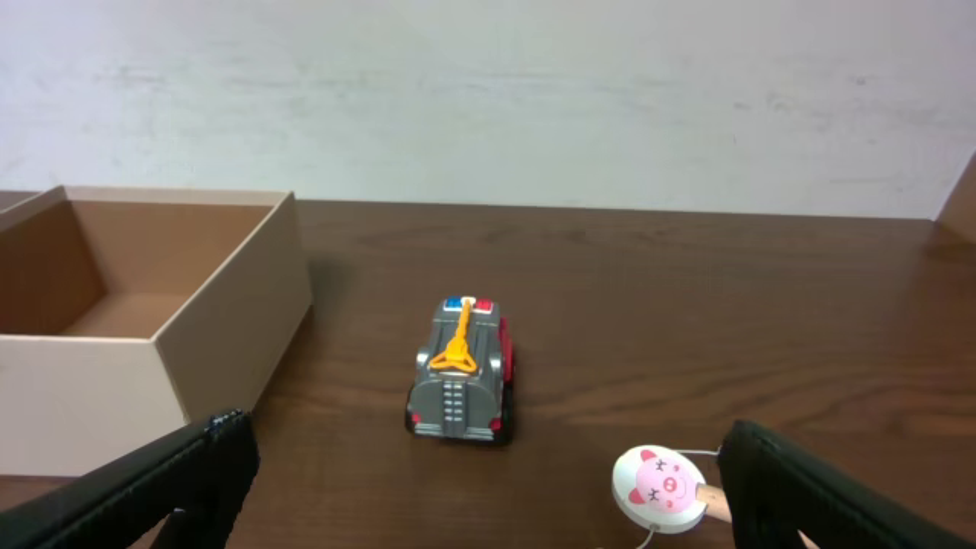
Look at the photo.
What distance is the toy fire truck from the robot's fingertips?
about 19.1 centimetres

